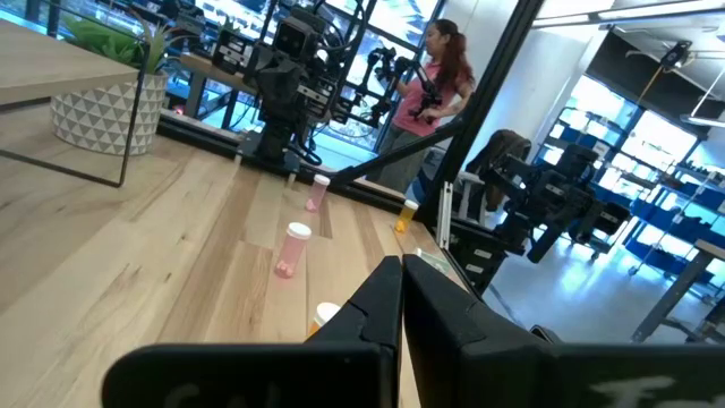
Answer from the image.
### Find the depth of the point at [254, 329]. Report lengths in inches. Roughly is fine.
13 in

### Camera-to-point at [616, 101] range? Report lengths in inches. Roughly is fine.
164 in

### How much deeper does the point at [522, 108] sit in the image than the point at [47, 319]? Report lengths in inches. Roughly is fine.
143 in

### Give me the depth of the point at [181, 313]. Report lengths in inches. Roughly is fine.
12 in

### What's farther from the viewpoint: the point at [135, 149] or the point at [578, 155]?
the point at [578, 155]

